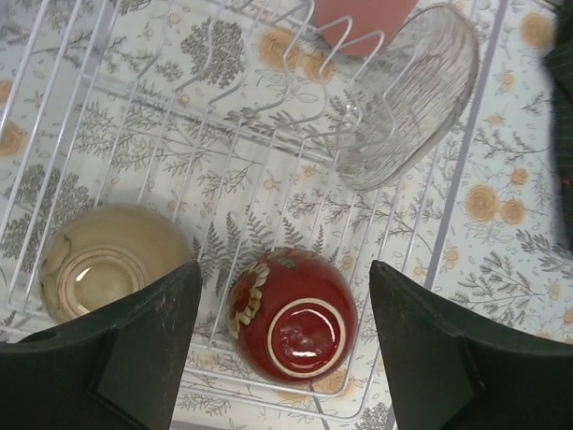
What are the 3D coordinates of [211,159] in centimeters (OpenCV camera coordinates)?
(-6.8, -5.1, 33.6)

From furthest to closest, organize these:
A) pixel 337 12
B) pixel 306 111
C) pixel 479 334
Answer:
pixel 306 111, pixel 337 12, pixel 479 334

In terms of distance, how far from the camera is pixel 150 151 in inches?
12.84

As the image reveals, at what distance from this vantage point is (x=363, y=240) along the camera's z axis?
0.363 m

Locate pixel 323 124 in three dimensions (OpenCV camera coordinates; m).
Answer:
(0.036, -0.087, 0.357)

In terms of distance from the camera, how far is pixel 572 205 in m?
0.386

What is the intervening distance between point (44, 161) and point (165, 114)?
0.109 m

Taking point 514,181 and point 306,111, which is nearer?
point 306,111

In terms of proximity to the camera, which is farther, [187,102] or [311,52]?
[311,52]

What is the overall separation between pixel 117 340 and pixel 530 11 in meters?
0.514

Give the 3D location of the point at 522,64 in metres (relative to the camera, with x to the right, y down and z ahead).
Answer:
(0.259, -0.165, 0.402)

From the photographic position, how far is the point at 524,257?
40.1 centimetres

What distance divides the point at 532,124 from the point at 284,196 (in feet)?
0.958

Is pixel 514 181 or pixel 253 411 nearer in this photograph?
pixel 253 411

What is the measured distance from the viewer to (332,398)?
0.358 metres

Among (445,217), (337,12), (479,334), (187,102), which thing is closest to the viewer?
(479,334)

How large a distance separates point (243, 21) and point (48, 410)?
0.355 m

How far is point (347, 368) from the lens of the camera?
1.182 ft

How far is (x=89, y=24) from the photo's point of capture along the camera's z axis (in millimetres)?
317

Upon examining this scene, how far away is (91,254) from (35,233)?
0.116 m

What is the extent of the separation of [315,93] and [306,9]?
8.2 centimetres

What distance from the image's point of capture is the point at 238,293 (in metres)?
0.293

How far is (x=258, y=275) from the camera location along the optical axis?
291 millimetres
